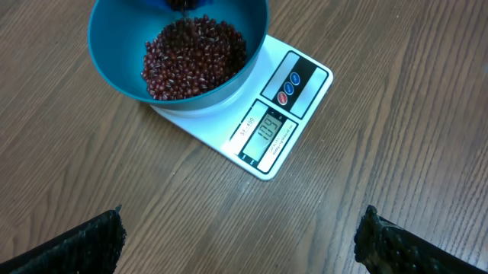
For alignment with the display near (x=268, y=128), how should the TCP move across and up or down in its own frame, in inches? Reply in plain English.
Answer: To center the display near (x=268, y=128) on the tool axis, the gripper moves 1.1 inches to the right and 1.6 inches down.
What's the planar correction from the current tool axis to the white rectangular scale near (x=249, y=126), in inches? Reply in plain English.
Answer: Go 0.2 inches to the right and 1.5 inches down.
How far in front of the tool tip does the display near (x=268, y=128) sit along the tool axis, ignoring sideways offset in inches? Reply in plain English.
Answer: About 7.2 inches along the axis.
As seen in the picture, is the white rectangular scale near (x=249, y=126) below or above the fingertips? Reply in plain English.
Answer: In the picture, the white rectangular scale near (x=249, y=126) is above the fingertips.
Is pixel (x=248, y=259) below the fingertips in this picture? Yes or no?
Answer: Yes.
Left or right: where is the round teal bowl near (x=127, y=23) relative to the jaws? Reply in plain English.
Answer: Left, as far as I can tell.
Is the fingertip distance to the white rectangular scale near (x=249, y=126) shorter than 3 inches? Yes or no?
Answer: No
